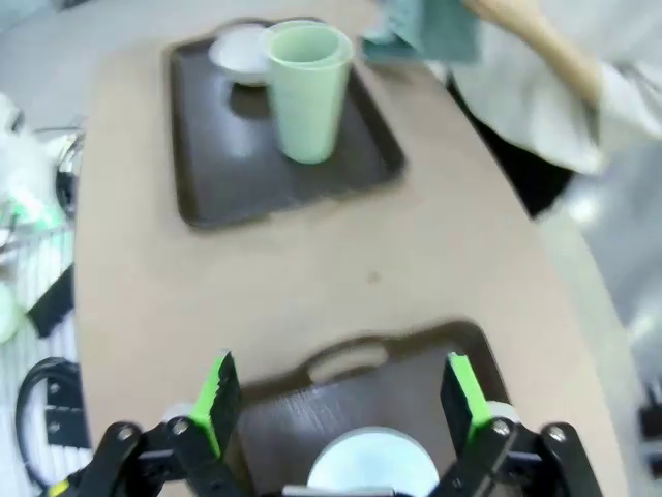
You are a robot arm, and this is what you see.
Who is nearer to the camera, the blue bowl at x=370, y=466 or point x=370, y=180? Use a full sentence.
Of the blue bowl at x=370, y=466 and point x=370, y=180, the shallower in depth is the blue bowl at x=370, y=466.

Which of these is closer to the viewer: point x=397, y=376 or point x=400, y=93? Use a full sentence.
Point x=397, y=376 and point x=400, y=93 differ in depth, and the closer of them is point x=397, y=376.

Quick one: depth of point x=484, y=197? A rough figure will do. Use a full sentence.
Measured from the camera, point x=484, y=197 is 18 inches away.

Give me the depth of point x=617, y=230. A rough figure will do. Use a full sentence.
Point x=617, y=230 appears at a camera distance of 58 inches.

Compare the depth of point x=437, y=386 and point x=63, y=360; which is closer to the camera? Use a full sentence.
Of the two, point x=437, y=386 and point x=63, y=360, the one nearest the camera is point x=437, y=386.

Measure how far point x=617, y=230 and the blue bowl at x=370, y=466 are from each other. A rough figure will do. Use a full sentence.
The distance from point x=617, y=230 to the blue bowl at x=370, y=466 is 72 inches.

